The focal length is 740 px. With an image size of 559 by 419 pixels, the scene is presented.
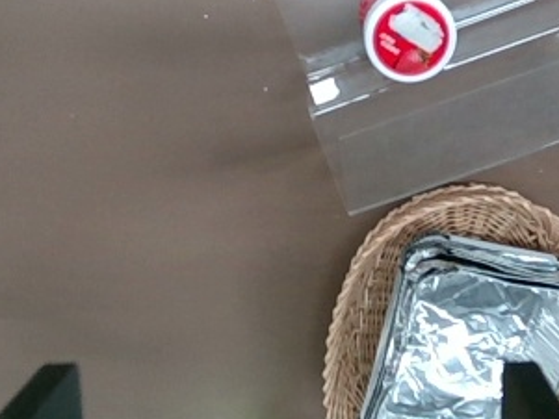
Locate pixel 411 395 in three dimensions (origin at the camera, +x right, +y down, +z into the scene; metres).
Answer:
(0.106, 0.148, 0.604)

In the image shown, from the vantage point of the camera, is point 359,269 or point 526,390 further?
point 359,269

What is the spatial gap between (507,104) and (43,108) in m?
0.367

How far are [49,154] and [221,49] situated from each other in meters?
0.171

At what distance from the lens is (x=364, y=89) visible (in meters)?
0.574

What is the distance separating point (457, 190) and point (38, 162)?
1.151ft

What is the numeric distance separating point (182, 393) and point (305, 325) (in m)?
0.133

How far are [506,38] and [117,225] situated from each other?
36.2cm

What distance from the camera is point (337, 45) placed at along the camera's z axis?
0.573 metres

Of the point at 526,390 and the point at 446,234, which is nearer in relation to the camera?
the point at 526,390

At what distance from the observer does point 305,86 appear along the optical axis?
596 mm

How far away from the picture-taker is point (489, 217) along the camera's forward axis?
0.623m

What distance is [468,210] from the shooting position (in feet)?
2.041

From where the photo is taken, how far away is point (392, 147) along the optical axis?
0.518 meters

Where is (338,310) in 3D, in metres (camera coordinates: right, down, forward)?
(0.051, 0.085, 0.637)

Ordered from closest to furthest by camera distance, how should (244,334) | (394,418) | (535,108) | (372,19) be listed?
(372,19) < (535,108) < (394,418) < (244,334)

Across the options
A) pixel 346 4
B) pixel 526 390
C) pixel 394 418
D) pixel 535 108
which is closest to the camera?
pixel 526 390

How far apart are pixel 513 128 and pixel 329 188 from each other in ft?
0.610

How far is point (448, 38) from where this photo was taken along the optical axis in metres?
0.404

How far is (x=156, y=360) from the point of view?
0.709 metres

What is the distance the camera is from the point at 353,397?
2.204 ft

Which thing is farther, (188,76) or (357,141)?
(188,76)

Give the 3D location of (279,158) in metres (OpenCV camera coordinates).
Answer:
(0.000, -0.043, 0.625)
